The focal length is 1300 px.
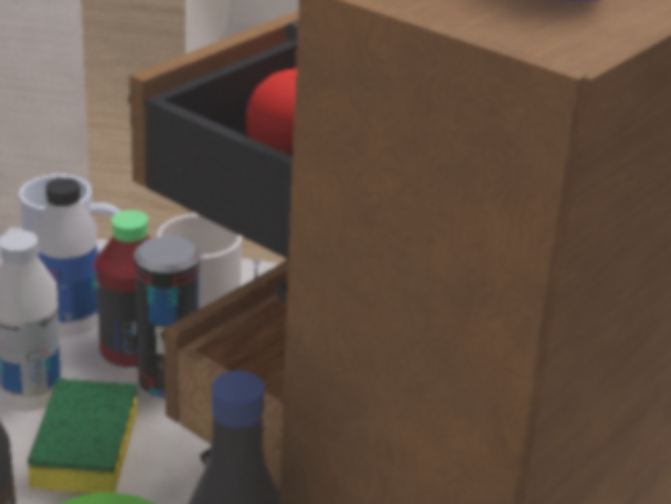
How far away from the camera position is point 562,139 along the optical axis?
0.594 meters

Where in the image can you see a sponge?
(83, 436)

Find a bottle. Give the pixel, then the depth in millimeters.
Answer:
(69, 255), 1121 millimeters

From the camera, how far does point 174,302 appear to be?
41.08 inches

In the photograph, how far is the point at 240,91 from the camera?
0.863 m

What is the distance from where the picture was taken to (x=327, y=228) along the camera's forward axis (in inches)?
28.24

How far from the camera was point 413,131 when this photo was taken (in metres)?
0.649

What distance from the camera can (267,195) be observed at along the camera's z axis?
30.06 inches
